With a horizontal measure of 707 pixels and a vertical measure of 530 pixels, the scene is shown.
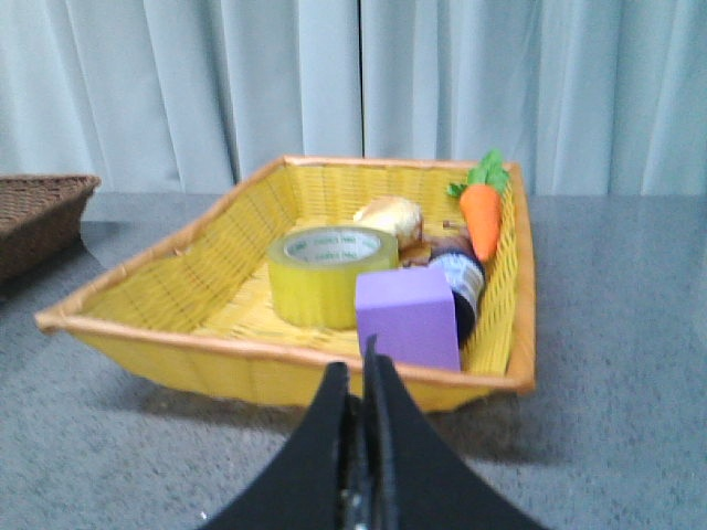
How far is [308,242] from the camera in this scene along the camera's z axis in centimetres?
49.0

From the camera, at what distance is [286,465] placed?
0.248ft

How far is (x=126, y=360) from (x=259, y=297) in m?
0.15

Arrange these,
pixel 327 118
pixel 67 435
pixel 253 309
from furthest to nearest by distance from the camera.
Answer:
1. pixel 327 118
2. pixel 253 309
3. pixel 67 435

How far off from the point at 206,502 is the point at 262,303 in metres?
0.21

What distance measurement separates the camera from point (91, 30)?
754 millimetres

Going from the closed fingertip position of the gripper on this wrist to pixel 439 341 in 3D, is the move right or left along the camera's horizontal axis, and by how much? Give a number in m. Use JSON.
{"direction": "right", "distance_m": 0.050}

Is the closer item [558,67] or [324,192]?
[324,192]

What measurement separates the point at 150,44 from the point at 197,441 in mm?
610

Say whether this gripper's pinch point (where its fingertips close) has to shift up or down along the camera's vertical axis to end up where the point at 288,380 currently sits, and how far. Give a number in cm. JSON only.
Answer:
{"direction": "down", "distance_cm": 4.2}

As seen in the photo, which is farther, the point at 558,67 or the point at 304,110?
the point at 304,110

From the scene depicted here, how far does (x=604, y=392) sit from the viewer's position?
14.11 inches

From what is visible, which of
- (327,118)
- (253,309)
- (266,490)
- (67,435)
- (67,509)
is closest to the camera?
(266,490)

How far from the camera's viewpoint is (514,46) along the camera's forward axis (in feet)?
2.32

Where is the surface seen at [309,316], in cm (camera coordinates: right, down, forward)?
(-3.2, 5.0, 42.6)

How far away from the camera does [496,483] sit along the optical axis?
292 mm

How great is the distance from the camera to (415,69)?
730 mm

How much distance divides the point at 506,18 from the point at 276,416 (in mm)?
576

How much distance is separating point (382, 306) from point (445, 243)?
0.19 metres

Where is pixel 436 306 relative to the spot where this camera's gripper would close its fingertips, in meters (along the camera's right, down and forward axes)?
(0.048, 0.000, 0.202)

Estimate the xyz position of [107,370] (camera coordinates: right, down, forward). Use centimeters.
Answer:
(-17.7, 8.7, 40.1)

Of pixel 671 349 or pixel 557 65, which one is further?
pixel 557 65

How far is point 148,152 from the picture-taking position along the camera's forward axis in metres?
0.82

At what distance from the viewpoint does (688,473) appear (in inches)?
11.56

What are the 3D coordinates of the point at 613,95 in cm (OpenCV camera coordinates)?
(33.5, -20.0, 69.9)

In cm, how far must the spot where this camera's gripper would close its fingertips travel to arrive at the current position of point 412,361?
21.4

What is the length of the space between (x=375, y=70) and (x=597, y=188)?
13.46 inches
